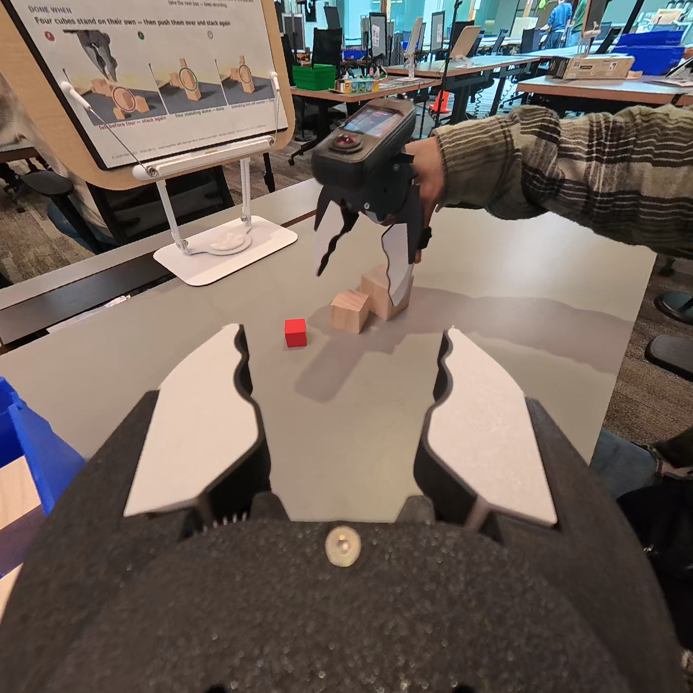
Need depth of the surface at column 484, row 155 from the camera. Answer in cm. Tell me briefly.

Approximately 26.7cm.

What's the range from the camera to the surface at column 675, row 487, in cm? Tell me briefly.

32.3cm or so.

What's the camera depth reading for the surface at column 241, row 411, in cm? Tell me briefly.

About 7.9cm from the camera.

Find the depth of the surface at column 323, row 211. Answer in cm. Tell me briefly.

About 31.6cm.

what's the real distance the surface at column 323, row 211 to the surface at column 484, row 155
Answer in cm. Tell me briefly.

Straight line: 16.2cm.

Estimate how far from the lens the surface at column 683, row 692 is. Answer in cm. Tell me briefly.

3.9cm, roughly.

